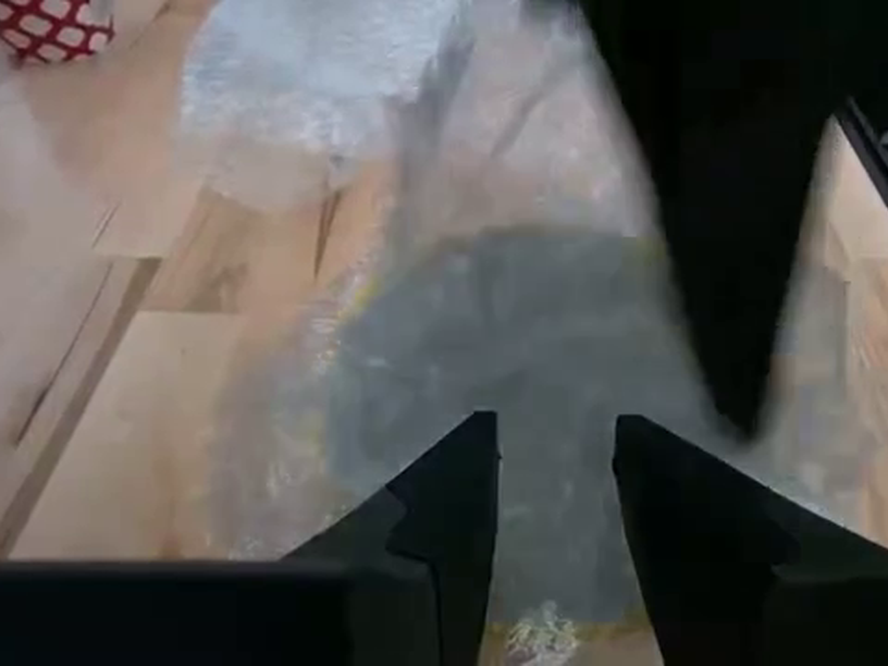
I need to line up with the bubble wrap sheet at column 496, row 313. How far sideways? Left 0.015 metres.
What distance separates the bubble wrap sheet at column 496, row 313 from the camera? About 0.232 metres.
